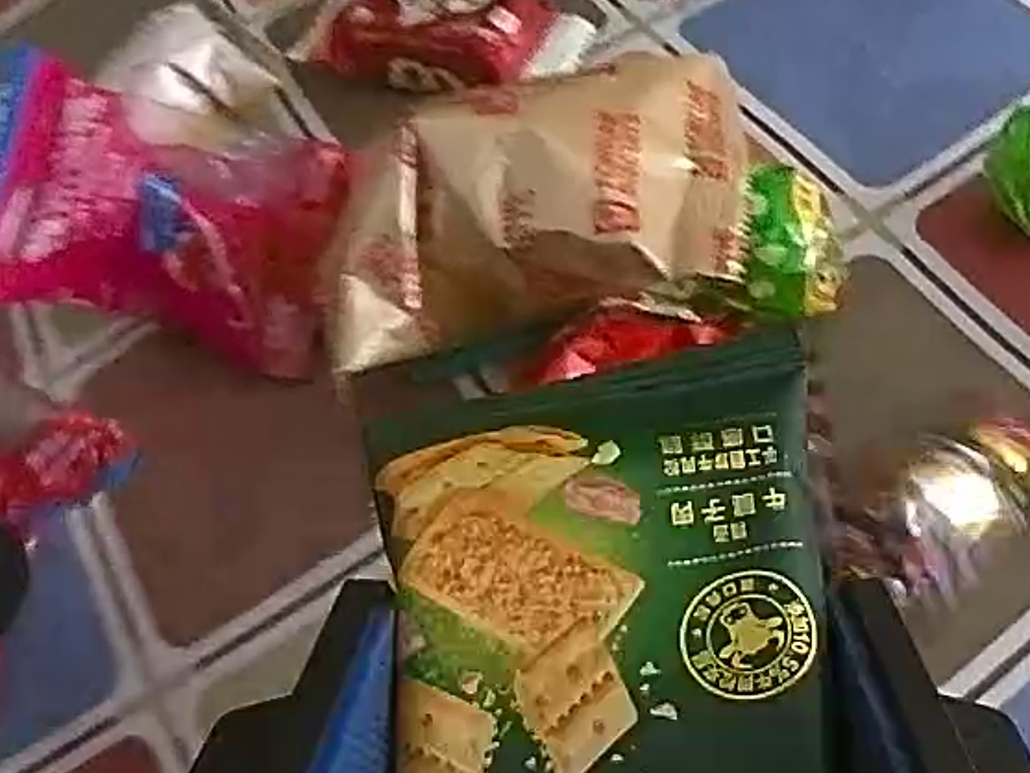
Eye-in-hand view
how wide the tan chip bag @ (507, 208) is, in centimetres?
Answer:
3.6 centimetres
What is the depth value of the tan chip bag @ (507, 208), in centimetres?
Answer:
17.1 centimetres
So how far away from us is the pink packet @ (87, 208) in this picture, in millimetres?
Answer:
190 millimetres
